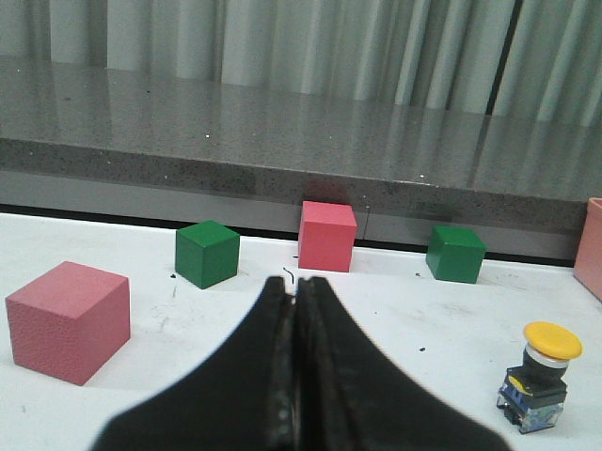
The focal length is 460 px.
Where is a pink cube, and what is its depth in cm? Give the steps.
Location: (70, 315)
Edges: (6, 303), (127, 338)
Apparent size = √((127 - 6)² + (338 - 303)²) = 126 px
Actual size ≈ 9.2 cm
Depth = focal length · actual size / apparent size = 460 · 9.2 / 126 = 33.6 cm
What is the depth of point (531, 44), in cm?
112.7
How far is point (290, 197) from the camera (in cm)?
56.9
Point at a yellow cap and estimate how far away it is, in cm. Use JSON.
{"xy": [550, 338], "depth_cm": 33.1}
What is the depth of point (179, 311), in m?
0.427
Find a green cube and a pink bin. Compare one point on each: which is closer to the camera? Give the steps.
Green cube: at (208, 246), depth ≈ 44.9 cm
Pink bin: at (588, 263), depth ≈ 55.2 cm
Depths: 44.9 < 55.2
Closer to the camera: green cube
